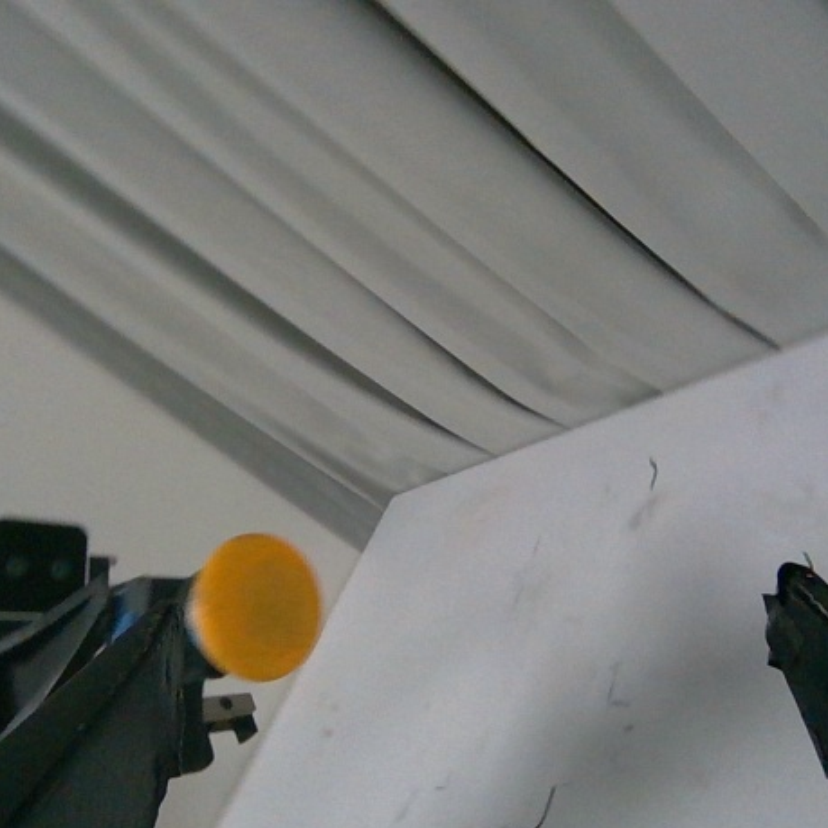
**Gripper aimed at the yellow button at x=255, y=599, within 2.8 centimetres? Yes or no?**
No

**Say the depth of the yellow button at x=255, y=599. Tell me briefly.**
I'd say 18.1 centimetres.

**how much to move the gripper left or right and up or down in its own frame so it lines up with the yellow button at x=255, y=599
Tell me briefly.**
It's 4.2 centimetres to the left and 5.5 centimetres down.

